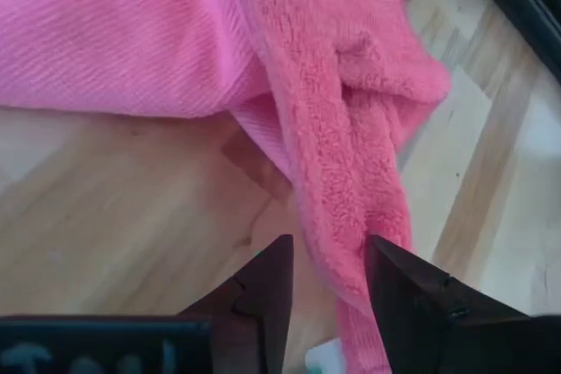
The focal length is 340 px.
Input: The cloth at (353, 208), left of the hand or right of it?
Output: Right.
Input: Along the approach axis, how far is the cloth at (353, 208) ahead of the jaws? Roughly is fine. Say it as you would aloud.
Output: Three centimetres.
